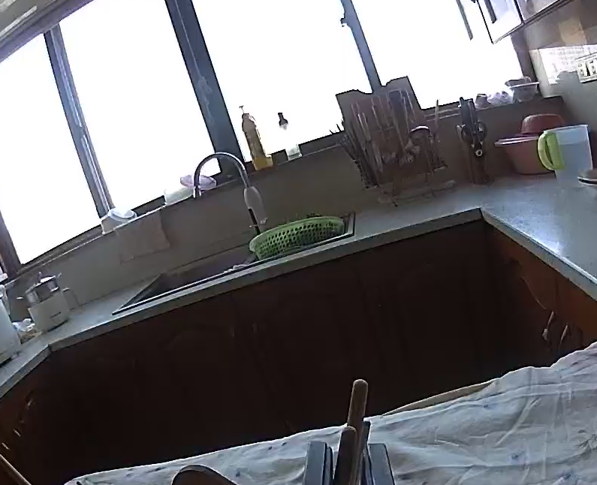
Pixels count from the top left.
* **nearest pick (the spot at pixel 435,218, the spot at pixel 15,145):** The spot at pixel 435,218
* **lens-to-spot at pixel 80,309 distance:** 1.79 metres
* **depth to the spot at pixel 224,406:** 1.34 metres
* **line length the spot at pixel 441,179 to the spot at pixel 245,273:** 0.73 metres
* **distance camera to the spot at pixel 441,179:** 1.50 metres
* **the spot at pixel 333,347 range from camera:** 1.26 metres
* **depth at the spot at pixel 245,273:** 1.25 metres
